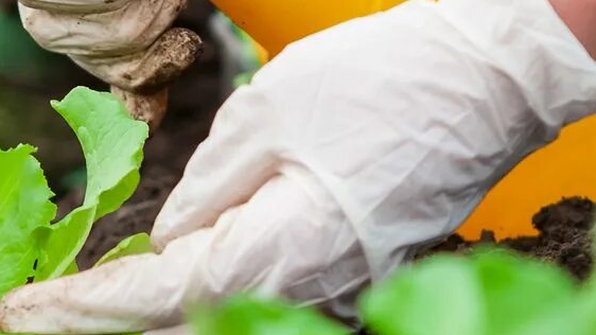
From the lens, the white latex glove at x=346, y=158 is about 75.2 centimetres away.
